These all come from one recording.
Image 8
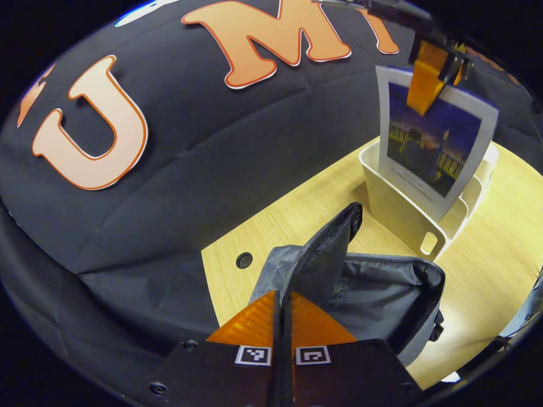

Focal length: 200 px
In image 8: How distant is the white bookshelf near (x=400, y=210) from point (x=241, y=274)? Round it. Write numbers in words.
Forty-four centimetres

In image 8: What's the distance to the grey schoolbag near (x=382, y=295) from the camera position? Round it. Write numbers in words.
Twenty-nine centimetres

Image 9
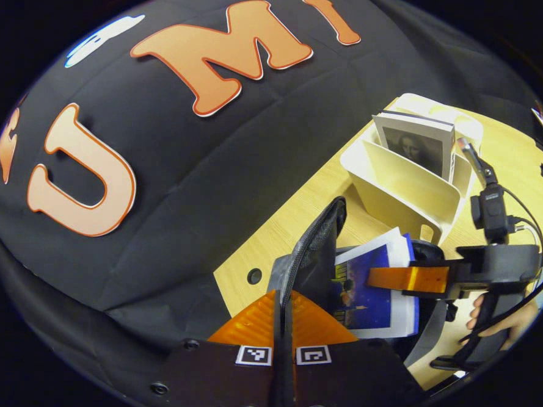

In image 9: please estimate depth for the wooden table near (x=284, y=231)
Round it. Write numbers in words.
Sixty centimetres

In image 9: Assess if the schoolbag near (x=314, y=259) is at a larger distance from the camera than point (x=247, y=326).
Yes

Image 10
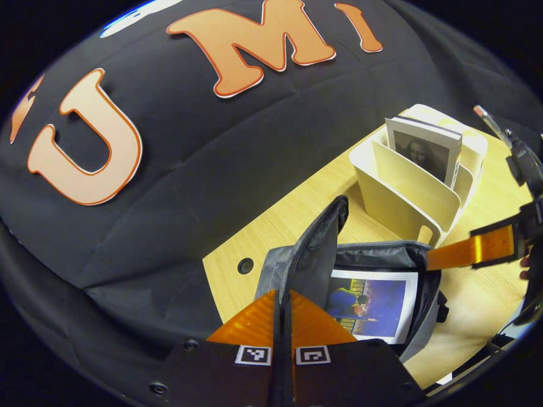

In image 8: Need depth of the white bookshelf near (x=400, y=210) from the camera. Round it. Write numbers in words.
Thirty-one centimetres

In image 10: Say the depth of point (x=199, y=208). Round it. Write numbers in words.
Fifty-one centimetres

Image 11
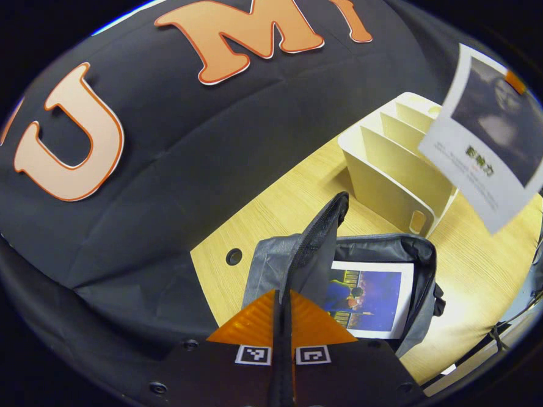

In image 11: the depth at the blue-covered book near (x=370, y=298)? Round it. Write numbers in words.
Twenty-nine centimetres

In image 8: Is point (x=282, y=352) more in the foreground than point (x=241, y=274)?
Yes

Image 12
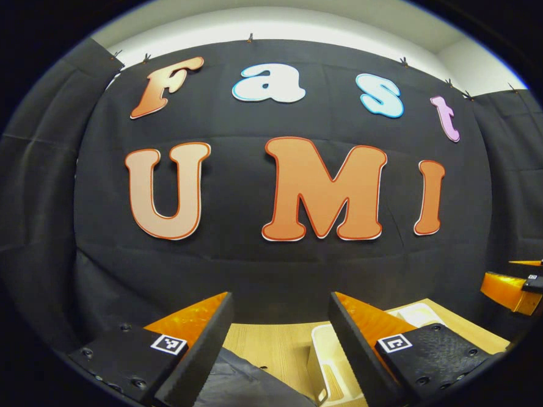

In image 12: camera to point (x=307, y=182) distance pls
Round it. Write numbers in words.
Forty-nine centimetres

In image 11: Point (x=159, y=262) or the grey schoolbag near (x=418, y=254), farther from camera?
Point (x=159, y=262)

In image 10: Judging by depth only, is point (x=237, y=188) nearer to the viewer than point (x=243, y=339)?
No

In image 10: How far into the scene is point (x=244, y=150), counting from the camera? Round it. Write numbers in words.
Forty-seven centimetres

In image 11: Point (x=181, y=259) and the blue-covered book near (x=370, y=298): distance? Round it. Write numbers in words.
Fifty-eight centimetres

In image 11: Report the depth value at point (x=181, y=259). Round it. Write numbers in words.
Sixty centimetres

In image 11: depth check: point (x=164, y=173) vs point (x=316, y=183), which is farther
Point (x=316, y=183)

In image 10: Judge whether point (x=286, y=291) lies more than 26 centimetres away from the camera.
No

